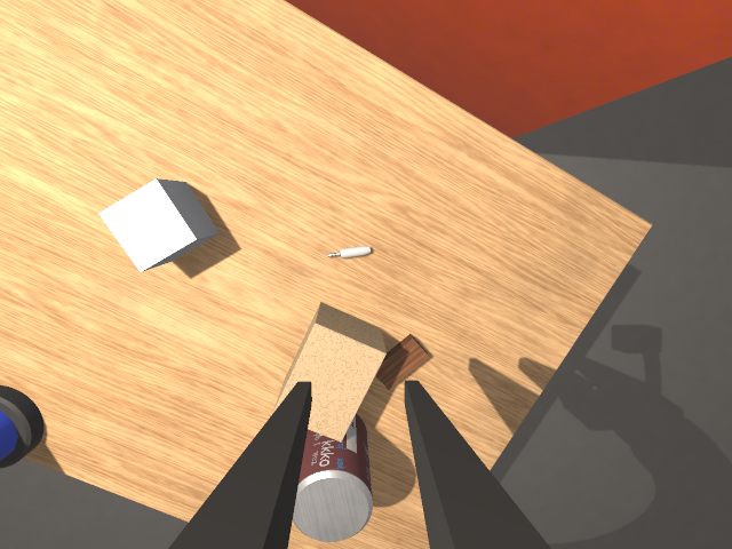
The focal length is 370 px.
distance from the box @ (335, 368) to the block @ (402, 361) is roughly 9.2 cm
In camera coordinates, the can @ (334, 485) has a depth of 32.1 cm.
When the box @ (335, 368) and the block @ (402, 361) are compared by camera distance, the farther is the block.
